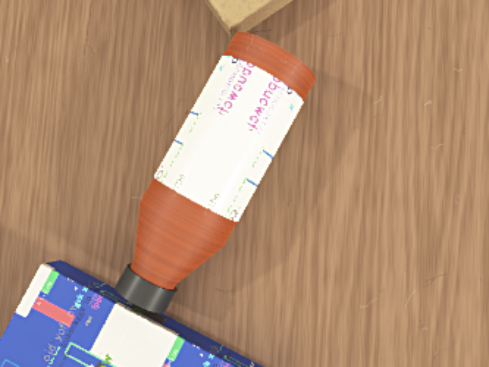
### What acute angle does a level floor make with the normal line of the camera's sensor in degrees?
85°

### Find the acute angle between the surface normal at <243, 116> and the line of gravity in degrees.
9°

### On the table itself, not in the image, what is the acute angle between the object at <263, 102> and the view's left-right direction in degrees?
61°

